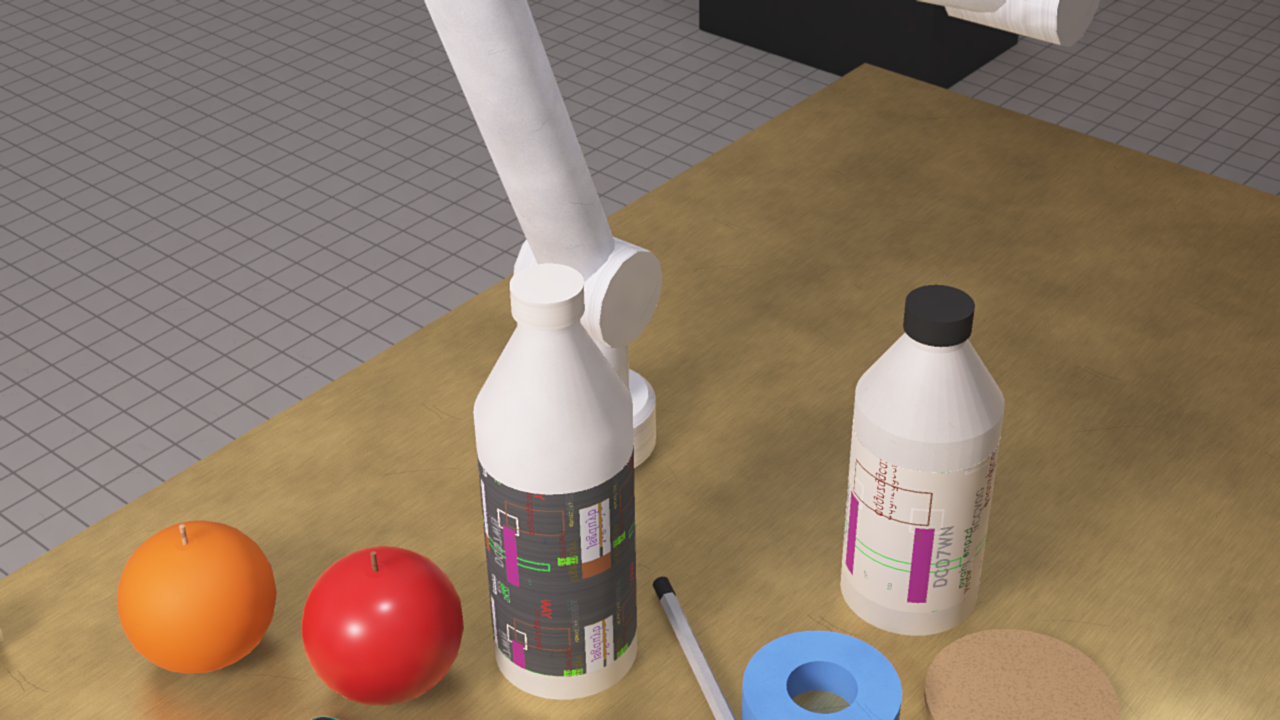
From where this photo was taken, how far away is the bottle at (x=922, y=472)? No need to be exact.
732 mm.

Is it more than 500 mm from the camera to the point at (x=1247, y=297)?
Yes.

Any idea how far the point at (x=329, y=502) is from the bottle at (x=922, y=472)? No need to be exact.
325 mm.

